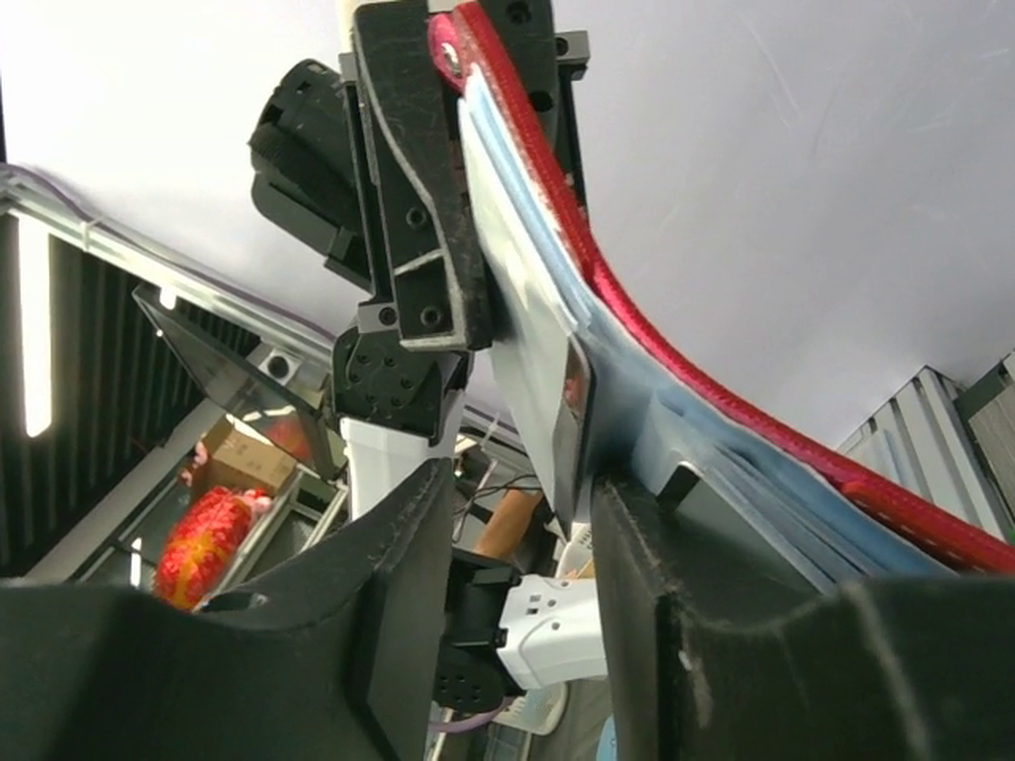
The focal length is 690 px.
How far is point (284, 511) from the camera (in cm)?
418.8
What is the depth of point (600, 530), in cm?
12.9
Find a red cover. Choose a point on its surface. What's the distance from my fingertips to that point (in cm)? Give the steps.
Where the fingertips would meet: pixel (518, 472), depth: about 14.9 cm
Red cover: pixel (211, 530), depth: about 375.2 cm
Ahead = object depth - fingertip depth = 375.2 - 14.9 = 360.3 cm
Right of the fingertips: about -175.9 cm
Down from the fingertips: about 75.9 cm
Total distance = sqrt(ahead^2 + right^2 + down^2) = sqrt(360.3^2 + (-175.9)^2 + 75.9^2) = 408.1 cm
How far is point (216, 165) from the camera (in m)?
0.668
